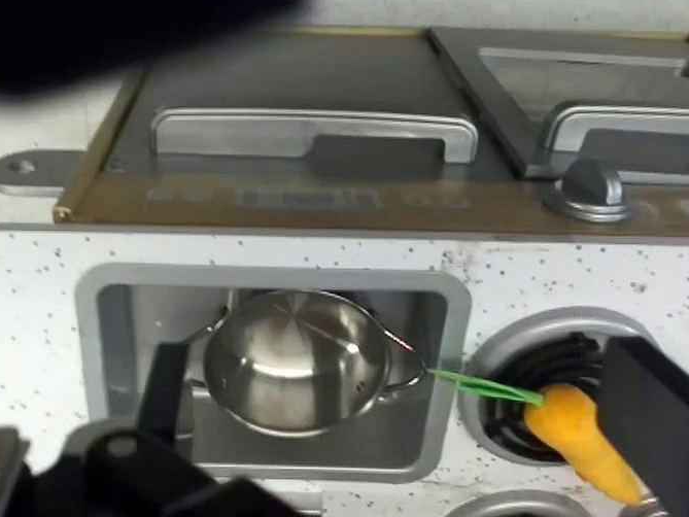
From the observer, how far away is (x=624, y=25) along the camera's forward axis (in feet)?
3.363

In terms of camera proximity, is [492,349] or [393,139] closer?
[492,349]

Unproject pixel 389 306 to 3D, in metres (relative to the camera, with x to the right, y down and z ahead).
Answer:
(0.030, 0.032, 0.513)

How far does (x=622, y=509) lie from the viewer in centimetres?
60.5

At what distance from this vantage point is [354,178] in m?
0.544

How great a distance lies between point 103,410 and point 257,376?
11.1 centimetres

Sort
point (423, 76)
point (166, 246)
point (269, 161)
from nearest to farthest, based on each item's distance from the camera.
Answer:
point (166, 246)
point (269, 161)
point (423, 76)

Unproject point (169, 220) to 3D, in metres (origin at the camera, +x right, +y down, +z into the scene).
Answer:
(-0.110, -0.024, 0.466)

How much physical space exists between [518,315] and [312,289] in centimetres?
13.5

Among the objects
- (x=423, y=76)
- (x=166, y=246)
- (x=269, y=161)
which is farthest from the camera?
(x=423, y=76)

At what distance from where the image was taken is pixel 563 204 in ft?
1.673

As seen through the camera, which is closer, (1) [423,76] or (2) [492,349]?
(2) [492,349]

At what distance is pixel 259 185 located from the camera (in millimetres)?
520

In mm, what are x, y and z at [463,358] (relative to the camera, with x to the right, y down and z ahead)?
(79, 68, 517)

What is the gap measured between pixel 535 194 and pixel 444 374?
13.9 centimetres

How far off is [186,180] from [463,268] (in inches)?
7.74

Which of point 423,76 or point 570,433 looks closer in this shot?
point 570,433

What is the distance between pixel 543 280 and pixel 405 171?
0.134m

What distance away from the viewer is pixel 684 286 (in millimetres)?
497

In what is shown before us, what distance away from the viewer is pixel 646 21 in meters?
1.025

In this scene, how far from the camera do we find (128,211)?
0.473 metres

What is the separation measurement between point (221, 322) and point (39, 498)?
409 mm

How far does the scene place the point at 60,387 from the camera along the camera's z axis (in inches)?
19.96
